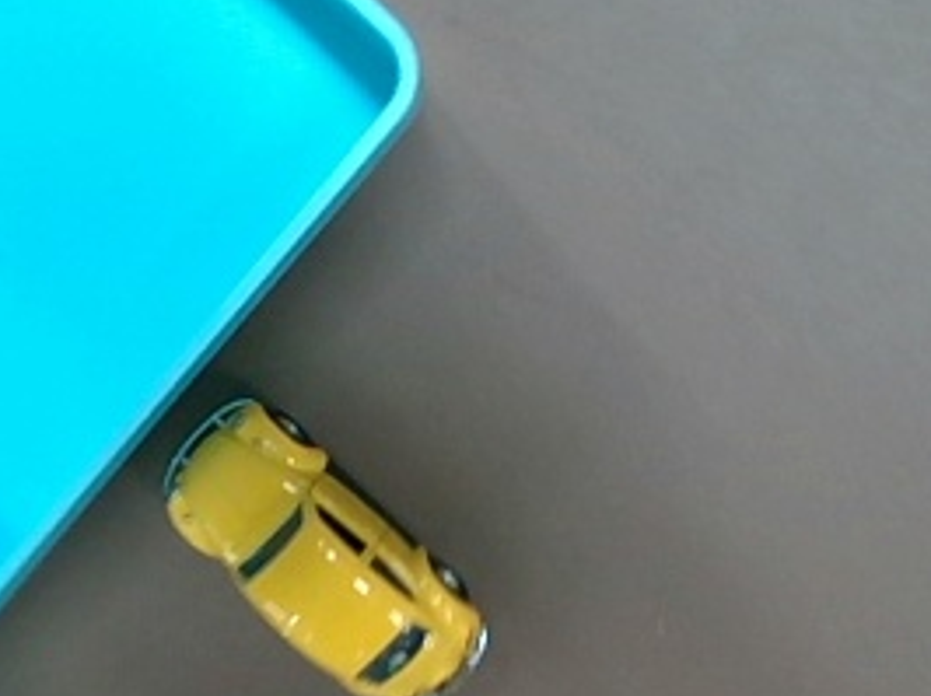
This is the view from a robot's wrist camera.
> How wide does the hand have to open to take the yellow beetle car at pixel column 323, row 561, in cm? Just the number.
5.0
